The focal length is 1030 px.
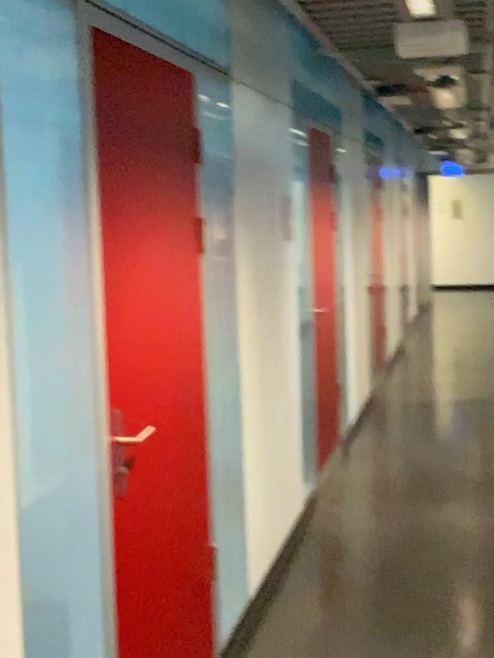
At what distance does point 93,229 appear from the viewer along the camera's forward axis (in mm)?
2528

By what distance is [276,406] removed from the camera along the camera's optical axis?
4746 mm

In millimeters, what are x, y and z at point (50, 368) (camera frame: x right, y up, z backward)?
(-455, -90, -2399)

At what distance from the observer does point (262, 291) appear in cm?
444

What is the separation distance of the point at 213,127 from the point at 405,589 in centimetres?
216

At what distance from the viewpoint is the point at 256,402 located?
4.36 meters

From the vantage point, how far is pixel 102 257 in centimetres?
259

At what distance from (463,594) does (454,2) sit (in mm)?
2484

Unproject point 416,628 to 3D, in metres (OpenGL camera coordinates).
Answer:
(0.66, -1.16, -4.04)

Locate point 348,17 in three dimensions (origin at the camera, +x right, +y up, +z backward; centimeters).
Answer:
(37, 113, -370)

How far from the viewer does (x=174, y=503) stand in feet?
10.5

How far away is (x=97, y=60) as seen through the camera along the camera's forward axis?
8.48 ft

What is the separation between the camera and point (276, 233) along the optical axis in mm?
4714

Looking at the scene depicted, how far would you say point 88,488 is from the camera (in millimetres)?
2566

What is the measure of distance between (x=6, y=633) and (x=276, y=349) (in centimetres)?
279
